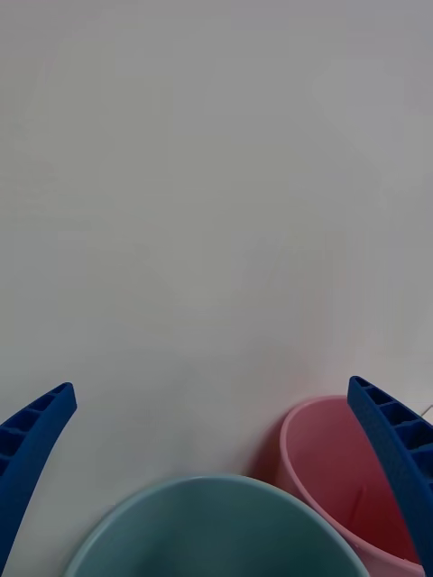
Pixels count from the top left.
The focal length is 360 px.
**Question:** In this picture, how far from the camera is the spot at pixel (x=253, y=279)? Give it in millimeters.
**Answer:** 244

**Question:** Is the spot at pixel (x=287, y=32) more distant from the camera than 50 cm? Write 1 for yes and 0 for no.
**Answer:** 0

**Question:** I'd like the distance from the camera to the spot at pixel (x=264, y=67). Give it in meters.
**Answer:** 0.197

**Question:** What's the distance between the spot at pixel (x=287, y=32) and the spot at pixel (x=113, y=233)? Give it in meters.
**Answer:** 0.153

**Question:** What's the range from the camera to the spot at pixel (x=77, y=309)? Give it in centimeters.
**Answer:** 16.9

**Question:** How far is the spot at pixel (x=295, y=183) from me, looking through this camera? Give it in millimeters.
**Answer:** 242

